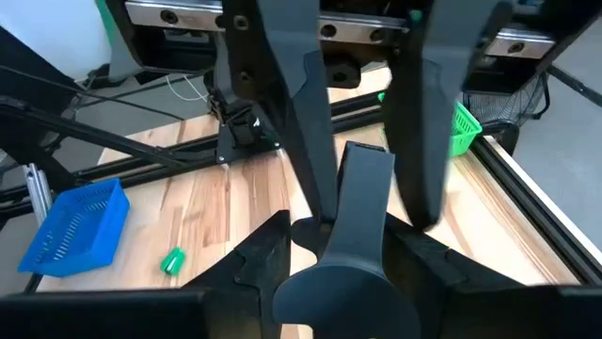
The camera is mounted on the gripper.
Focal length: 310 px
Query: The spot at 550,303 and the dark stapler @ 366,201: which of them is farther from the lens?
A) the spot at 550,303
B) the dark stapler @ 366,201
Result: B)
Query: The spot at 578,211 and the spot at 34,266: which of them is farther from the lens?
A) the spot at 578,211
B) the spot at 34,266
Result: A)
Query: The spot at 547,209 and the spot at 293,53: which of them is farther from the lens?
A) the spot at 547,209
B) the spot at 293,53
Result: A)
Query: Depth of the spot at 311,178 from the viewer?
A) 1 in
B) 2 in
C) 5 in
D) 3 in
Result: D)
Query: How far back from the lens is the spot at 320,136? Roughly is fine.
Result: 3 in.
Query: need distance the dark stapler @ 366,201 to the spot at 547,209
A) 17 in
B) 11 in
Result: A)
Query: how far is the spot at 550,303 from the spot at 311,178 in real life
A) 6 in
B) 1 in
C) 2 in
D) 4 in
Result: C)
